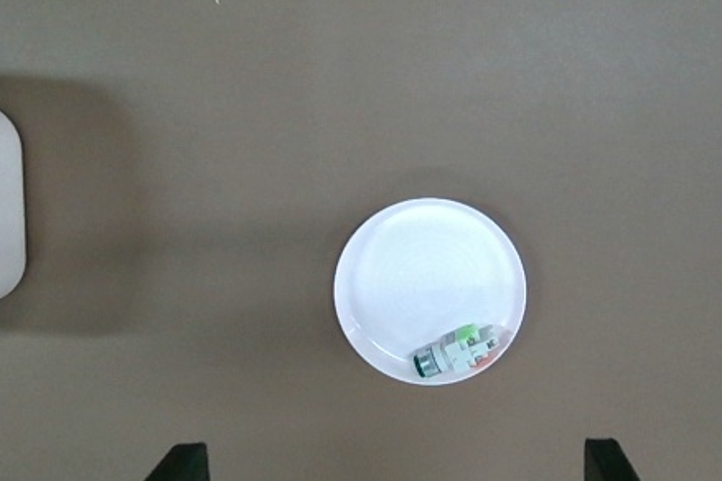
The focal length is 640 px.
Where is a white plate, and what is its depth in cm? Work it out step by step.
Position in the image: (429, 267)
Edges: (335, 291), (525, 291)
Size in the image = 525 - 335 = 190 px
True size: about 18.4 cm
Distance = focal length * true size / size in the image = 640 * 18.4 / 190 = 62.0 cm
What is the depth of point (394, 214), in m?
0.611
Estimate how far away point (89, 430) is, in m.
0.660
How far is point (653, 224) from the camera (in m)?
0.615
